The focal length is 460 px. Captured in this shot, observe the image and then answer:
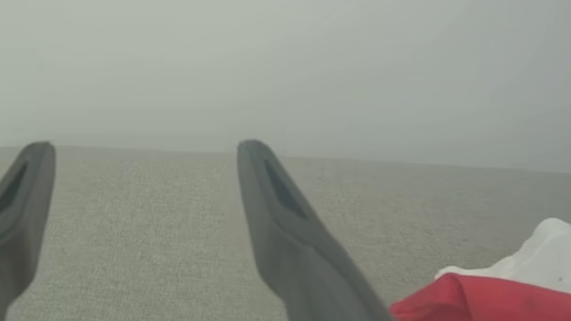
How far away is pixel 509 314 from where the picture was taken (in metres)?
0.238

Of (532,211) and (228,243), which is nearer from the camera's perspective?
(228,243)

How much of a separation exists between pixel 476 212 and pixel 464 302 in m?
0.213

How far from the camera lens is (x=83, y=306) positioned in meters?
0.294

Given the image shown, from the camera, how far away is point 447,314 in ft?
0.842

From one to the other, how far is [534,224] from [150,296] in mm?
318

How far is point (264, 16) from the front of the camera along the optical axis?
63.0 centimetres

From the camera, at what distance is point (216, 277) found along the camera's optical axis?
1.097 feet

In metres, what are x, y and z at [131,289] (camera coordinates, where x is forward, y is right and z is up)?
(0.313, -0.106, -0.091)

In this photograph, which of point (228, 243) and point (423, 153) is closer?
point (228, 243)

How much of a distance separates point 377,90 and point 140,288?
1.567ft

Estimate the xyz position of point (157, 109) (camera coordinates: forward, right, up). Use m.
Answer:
(0.682, -0.193, 0.077)

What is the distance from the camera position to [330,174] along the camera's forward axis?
496 millimetres

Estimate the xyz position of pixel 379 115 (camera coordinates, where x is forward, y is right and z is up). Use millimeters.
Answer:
(711, 129, 65)

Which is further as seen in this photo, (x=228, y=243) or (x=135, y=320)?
(x=228, y=243)

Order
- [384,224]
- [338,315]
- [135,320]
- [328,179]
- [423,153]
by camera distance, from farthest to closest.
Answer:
[423,153] → [328,179] → [384,224] → [135,320] → [338,315]

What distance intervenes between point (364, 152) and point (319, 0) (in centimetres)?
23.7

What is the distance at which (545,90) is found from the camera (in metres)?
0.709

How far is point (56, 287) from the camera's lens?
30.3cm

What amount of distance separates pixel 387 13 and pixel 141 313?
0.506m

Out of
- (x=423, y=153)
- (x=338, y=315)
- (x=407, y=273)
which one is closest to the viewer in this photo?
(x=338, y=315)

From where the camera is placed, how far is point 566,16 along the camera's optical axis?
0.662 metres

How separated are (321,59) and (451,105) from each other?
0.630 ft
